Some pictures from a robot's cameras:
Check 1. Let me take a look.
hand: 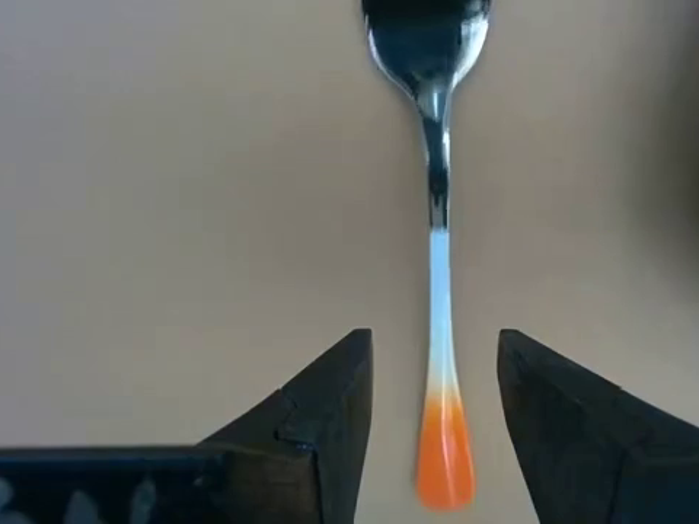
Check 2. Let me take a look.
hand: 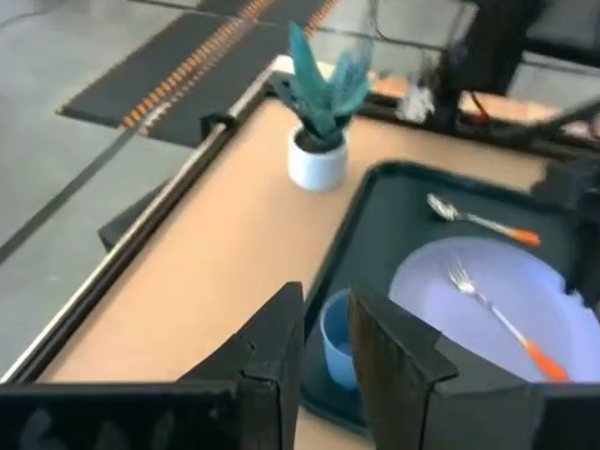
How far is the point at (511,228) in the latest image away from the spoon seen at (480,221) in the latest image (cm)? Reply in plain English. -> The point at (511,228) in the latest image and the spoon seen at (480,221) in the latest image are 5.1 centimeters apart.
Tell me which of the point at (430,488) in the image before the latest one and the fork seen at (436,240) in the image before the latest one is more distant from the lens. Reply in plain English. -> In terms of distance to the camera, between the point at (430,488) in the image before the latest one and the fork seen at (436,240) in the image before the latest one the larger belongs to the point at (430,488) in the image before the latest one.
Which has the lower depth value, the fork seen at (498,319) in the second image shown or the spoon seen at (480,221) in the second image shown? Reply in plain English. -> Looking at the fork seen at (498,319) in the second image shown and the spoon seen at (480,221) in the second image shown, the camera sits closer to the fork.
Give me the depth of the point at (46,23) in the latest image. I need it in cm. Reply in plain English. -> The distance from the camera to the point at (46,23) in the latest image is 311.9 centimeters.
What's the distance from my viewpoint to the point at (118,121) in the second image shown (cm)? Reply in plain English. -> From where the picture was taken, the point at (118,121) in the second image shown is about 228.5 centimeters away.
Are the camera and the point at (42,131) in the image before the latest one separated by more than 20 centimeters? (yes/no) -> no
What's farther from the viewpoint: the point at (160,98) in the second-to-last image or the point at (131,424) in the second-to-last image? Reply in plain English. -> For the point at (160,98) in the second-to-last image versus the point at (131,424) in the second-to-last image, the deeper object is the point at (131,424) in the second-to-last image.
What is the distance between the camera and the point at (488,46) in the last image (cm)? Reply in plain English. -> Measured from the camera, the point at (488,46) in the last image is 64.0 centimeters away.
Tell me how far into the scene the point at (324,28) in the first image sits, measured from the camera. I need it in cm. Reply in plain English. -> The estimated depth of the point at (324,28) in the first image from the camera is 11.0 centimeters.
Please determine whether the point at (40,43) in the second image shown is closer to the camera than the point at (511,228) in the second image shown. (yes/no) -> no
